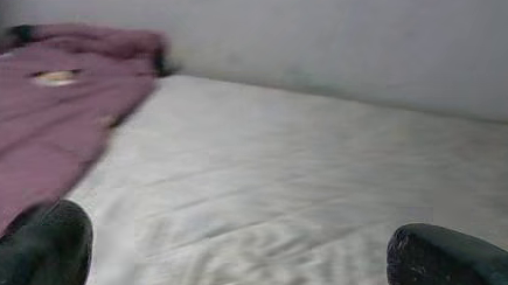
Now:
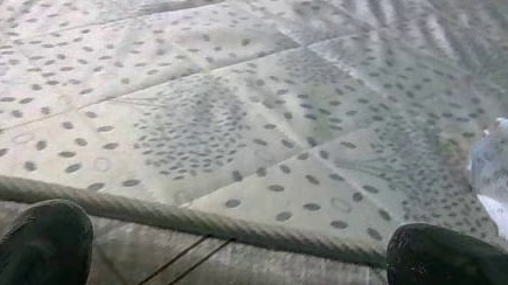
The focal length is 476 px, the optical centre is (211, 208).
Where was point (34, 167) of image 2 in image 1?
out of view
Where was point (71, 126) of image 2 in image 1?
out of view
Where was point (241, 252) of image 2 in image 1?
out of view
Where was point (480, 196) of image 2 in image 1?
out of view
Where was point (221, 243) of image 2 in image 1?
out of view
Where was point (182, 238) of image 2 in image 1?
out of view
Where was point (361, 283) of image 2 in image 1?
out of view
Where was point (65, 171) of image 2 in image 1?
out of view
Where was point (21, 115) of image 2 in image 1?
out of view
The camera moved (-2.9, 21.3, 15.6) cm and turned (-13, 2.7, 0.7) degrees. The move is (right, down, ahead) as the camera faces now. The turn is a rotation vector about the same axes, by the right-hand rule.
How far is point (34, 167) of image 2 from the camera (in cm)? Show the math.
Same point in image 1: out of view, so can't triangulate
Depth by eye ≈ 24.0 cm
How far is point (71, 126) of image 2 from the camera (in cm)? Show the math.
Same point in image 1: out of view, so can't triangulate
Depth by eye ≈ 26.6 cm
